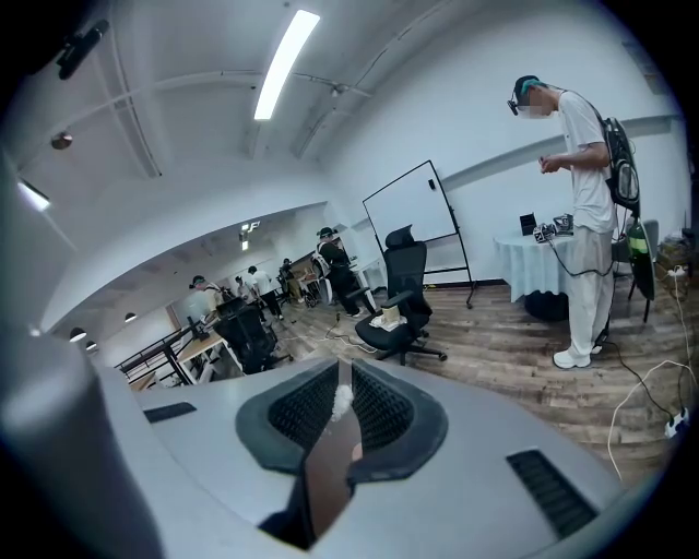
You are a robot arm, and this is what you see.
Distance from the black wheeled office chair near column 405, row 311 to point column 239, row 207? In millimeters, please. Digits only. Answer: 2639
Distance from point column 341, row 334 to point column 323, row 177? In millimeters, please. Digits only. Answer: 2965
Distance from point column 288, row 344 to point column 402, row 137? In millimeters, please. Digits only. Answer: 3552
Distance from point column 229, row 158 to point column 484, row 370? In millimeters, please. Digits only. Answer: 4044
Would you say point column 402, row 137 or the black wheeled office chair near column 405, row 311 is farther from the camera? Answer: point column 402, row 137
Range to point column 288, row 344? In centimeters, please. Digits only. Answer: 261.0
